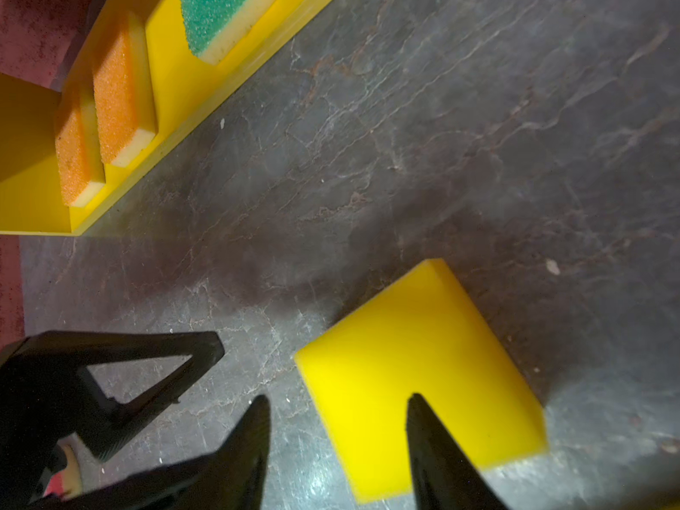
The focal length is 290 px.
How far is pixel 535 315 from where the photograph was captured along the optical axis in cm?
12.1

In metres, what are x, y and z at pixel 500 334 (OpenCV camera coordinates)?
(0.069, 0.032, 0.128)

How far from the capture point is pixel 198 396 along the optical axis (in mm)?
248

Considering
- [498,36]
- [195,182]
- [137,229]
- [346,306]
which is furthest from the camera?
[137,229]

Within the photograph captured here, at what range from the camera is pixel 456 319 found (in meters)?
0.109

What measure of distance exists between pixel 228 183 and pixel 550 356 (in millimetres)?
221

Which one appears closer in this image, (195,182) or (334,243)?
(334,243)

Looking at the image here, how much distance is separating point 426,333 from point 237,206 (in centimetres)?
16.5

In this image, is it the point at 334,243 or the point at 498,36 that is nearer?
the point at 498,36

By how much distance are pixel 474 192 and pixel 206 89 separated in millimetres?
205

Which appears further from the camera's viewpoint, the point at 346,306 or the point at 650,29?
the point at 346,306

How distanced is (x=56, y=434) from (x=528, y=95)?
25.2 cm

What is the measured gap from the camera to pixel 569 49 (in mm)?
113

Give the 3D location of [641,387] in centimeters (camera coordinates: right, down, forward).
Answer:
(10.6, 4.4, 10.6)

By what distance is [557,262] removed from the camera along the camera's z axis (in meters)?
0.117

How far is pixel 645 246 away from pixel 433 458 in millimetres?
103

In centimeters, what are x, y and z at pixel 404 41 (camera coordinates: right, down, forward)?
(3.3, -10.4, 14.8)

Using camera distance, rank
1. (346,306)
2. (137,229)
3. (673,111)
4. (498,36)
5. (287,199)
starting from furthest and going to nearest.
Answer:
(137,229), (287,199), (346,306), (498,36), (673,111)

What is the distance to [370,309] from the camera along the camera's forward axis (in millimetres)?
128

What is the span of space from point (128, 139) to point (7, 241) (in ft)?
2.114

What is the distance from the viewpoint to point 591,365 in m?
0.112

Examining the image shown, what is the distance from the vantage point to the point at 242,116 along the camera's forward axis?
214 mm

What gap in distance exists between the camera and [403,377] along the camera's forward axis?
0.119 meters
